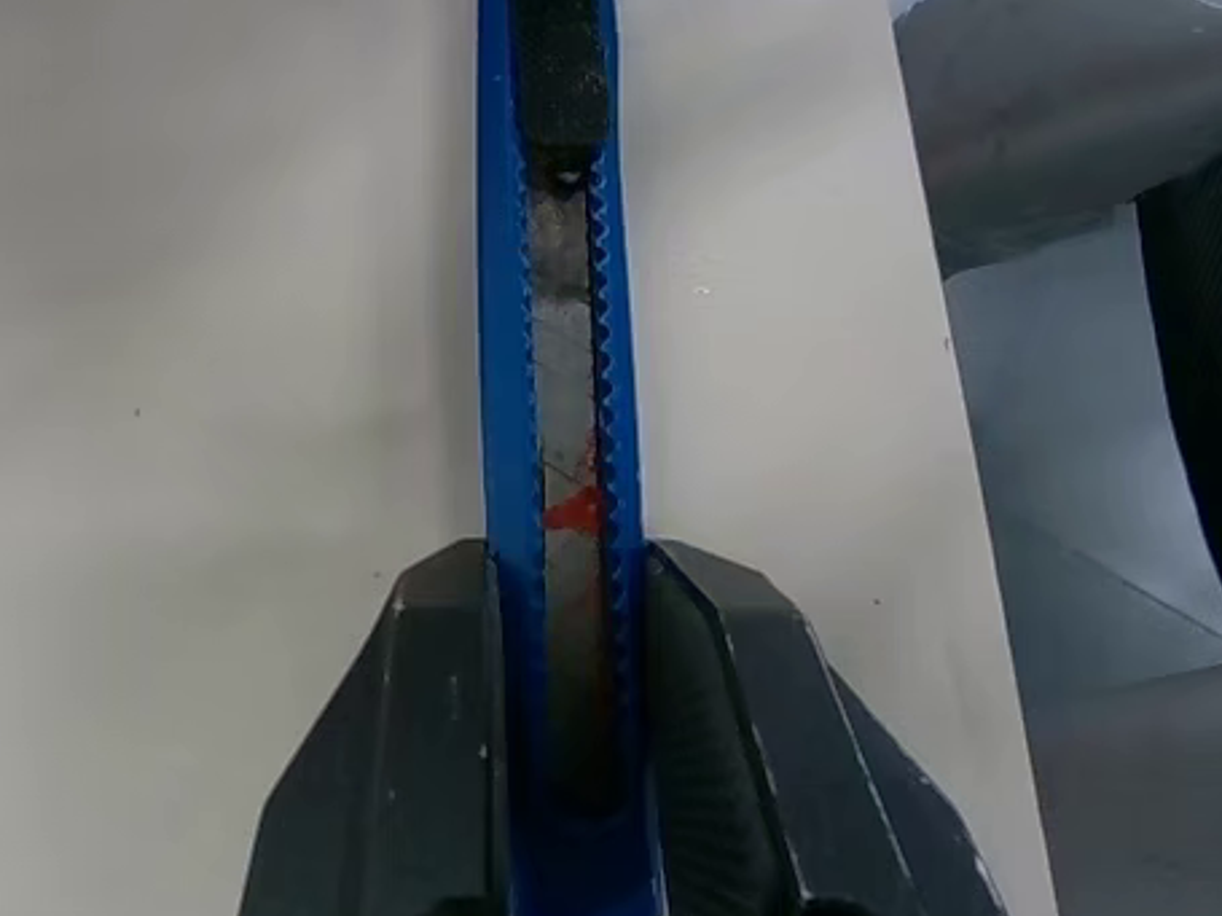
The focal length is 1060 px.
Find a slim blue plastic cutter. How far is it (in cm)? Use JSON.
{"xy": [554, 439], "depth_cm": 10.0}
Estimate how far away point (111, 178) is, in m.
0.11
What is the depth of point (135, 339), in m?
0.11
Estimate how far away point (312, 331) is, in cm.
10.8
